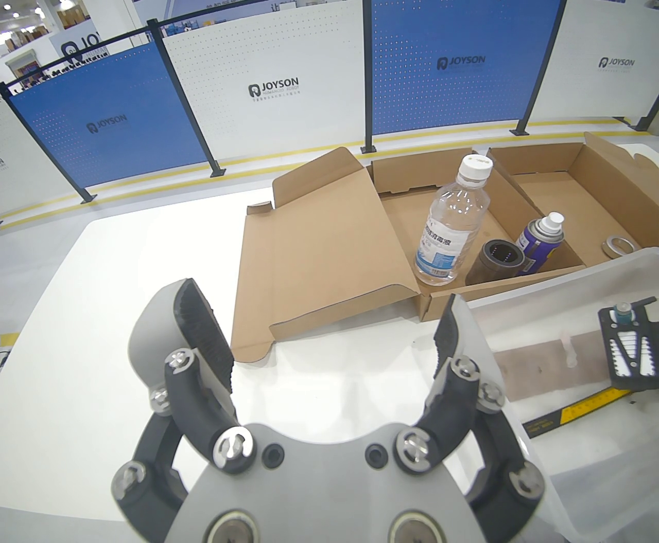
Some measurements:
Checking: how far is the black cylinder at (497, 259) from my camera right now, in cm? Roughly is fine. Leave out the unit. 31
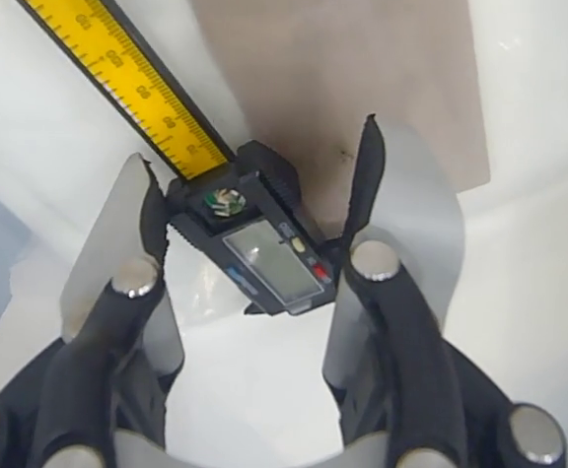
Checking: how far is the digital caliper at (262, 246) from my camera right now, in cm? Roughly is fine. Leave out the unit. 13
